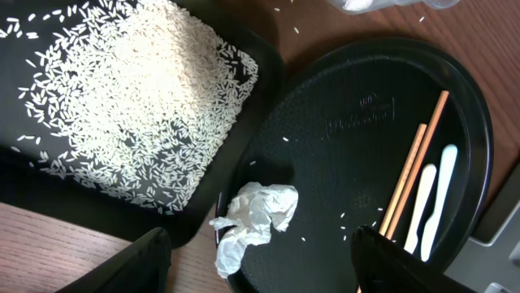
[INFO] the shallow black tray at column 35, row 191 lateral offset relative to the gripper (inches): 6.7 to the left
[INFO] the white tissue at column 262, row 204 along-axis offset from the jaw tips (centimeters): 12.1
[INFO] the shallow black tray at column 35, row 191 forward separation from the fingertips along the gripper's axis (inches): 3.6
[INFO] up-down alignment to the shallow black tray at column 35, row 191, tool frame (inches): 1.7 down
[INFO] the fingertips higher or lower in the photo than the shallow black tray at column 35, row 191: lower
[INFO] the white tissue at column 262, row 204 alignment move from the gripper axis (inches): 0.1 to the right; 3.1 down
